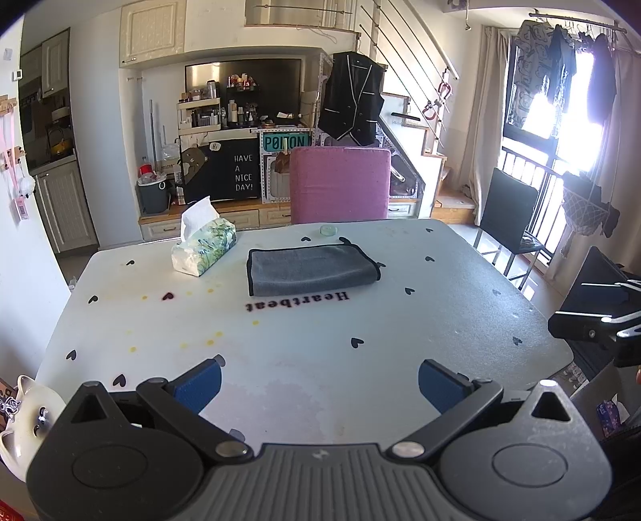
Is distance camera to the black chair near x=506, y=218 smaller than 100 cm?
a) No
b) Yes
a
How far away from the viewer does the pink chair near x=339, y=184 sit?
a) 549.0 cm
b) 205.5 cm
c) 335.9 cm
b
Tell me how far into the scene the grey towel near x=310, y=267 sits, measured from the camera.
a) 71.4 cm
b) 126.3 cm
a
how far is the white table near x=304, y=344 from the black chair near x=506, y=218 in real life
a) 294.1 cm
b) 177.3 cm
b
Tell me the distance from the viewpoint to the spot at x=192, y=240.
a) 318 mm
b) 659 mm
b
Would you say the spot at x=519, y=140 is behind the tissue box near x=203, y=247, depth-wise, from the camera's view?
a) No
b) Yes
b
